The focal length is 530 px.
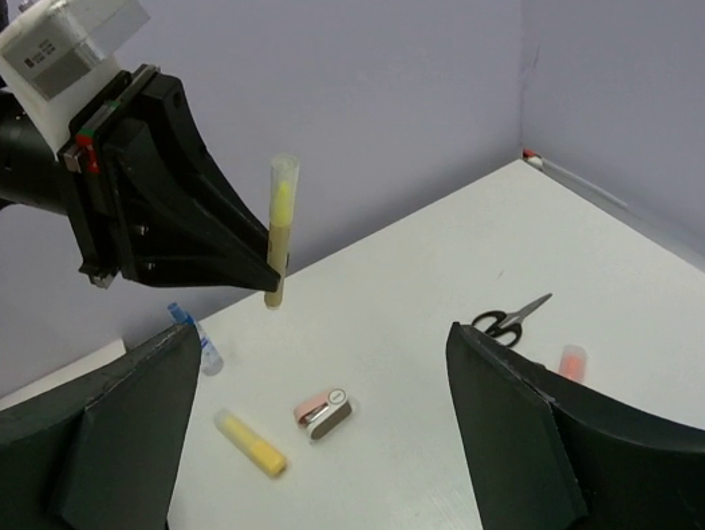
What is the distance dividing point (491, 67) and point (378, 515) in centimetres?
64.6

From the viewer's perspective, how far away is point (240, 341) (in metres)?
0.74

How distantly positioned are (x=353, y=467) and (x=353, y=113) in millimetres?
466

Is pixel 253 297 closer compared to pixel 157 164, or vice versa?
pixel 157 164

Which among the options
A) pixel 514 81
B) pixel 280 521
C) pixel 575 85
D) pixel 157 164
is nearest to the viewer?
pixel 157 164

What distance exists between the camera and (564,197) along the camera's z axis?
0.82m

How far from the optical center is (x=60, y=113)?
0.697ft

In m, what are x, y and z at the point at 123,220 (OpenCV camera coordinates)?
(-0.111, -0.022, 0.250)

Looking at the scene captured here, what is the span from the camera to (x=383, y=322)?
0.71m

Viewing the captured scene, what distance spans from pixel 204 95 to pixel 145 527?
609 millimetres

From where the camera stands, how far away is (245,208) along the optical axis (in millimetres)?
295

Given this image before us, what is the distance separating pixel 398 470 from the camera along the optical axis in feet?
1.85

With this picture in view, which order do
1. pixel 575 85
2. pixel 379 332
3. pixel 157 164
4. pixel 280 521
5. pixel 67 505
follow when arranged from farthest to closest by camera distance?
pixel 575 85, pixel 379 332, pixel 280 521, pixel 157 164, pixel 67 505

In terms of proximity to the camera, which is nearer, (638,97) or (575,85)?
(638,97)

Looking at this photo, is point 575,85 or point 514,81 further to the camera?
point 514,81

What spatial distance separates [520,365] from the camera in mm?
108

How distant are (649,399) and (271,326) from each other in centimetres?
46.6

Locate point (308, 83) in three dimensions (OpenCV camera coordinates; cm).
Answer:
(-5.8, -23.8, 69.0)

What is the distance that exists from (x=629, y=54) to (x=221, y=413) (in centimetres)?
67.0

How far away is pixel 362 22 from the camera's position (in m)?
0.68

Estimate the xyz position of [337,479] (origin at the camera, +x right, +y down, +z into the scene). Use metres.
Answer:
(-0.017, 0.231, 0.570)

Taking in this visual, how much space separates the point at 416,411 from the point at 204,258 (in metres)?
0.40

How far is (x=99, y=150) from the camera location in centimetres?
22.1
